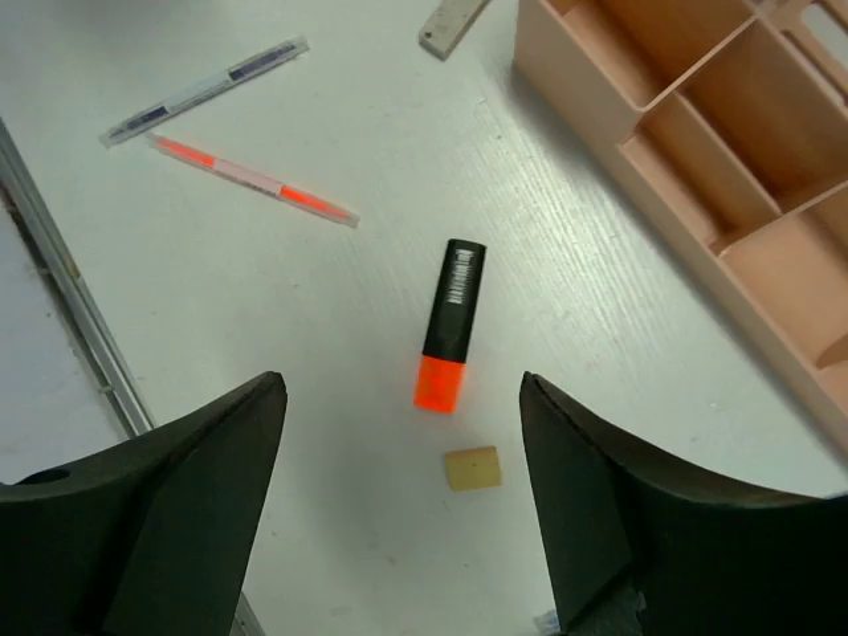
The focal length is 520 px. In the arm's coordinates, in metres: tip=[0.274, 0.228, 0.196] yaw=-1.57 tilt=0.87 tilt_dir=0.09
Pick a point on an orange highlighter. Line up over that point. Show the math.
Orange highlighter: at (455, 304)
Spot straight below the gripper: (443, 347)
Error right in the image ≈ 0.007 m
Error up in the image ≈ 0.027 m
Image right, in the arm's axes = (cos(yaw), sin(yaw)) = (cos(-1.57), sin(-1.57)) = (0.001, -1.000)
Image up, in the arm's axes = (-sin(yaw), cos(yaw)) = (1.000, 0.001)
Move = error right * image right + error up * image up = 0.007 * (0.001, -1.000) + 0.027 * (1.000, 0.001) = (0.027, -0.007) m
New position = tip + move = (0.274, 0.228) + (0.027, -0.007) = (0.301, 0.221) m
Distance to move = sqrt(0.027^2 + (-0.007)^2) = 0.028 m
Already lined up (within 0.02 m)? 0.028 >= 0.02, so no
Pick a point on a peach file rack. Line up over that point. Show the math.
Peach file rack: at (708, 102)
Spot straight below the gripper: (443, 347)
Error right in the image ≈ 0.145 m
Error up in the image ≈ 0.138 m
Image right, in the arm's axes = (cos(yaw), sin(yaw)) = (cos(-1.57), sin(-1.57)) = (0.001, -1.000)
Image up, in the arm's axes = (-sin(yaw), cos(yaw)) = (1.000, 0.001)
Move = error right * image right + error up * image up = 0.145 * (0.001, -1.000) + 0.138 * (1.000, 0.001) = (0.138, -0.145) m
New position = tip + move = (0.274, 0.228) + (0.138, -0.145) = (0.412, 0.083) m
Distance to move = sqrt(0.138^2 + (-0.145)^2) = 0.200 m
Already lined up (within 0.02 m)? 0.200 >= 0.02, so no
